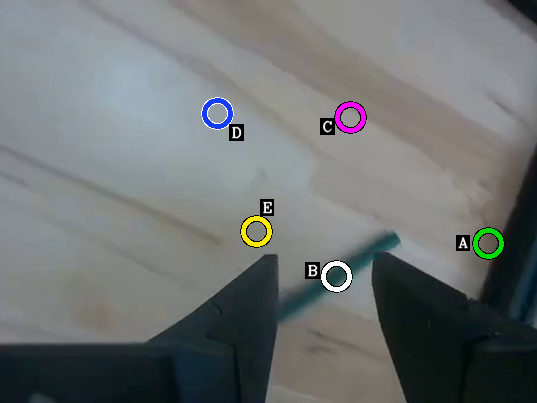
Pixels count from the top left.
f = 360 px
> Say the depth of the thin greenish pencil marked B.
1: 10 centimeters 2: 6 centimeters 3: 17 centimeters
3
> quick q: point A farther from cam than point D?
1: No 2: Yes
2
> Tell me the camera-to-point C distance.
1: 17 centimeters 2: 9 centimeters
1
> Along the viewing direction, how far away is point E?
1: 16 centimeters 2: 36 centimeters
1
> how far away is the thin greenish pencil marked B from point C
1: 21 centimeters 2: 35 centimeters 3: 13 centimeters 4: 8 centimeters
4
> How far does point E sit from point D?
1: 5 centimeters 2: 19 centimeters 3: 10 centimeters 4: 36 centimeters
1
